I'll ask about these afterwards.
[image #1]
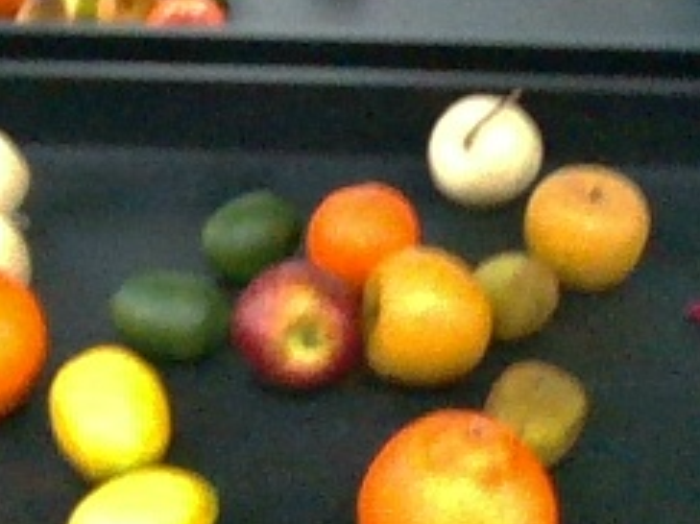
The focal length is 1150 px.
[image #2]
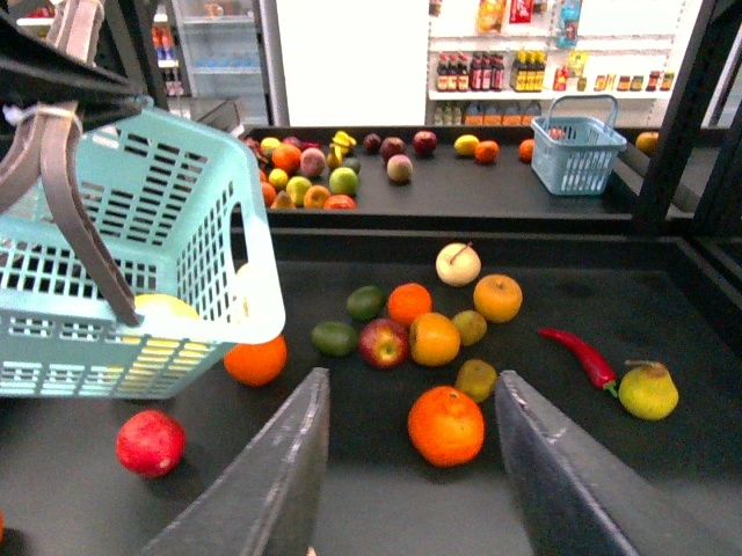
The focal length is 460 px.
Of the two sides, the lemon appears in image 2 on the right.
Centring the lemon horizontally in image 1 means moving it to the right.
